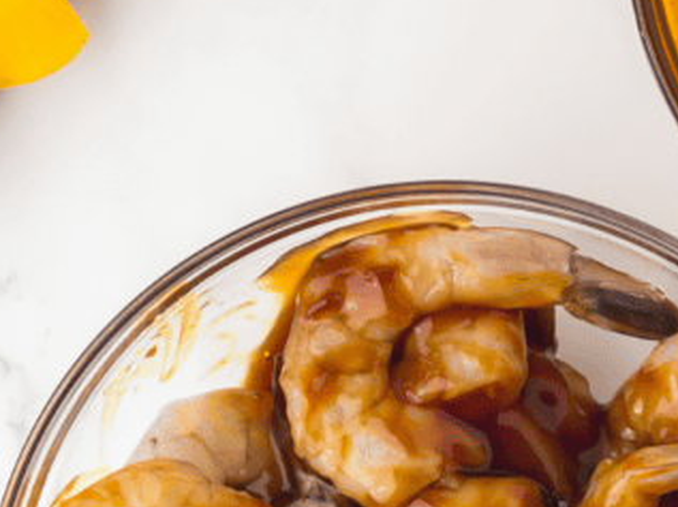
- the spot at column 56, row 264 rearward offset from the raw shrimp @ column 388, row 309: 7.1 cm
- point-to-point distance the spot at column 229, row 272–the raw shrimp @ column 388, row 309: 4.4 cm
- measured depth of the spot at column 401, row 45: 46.0 cm
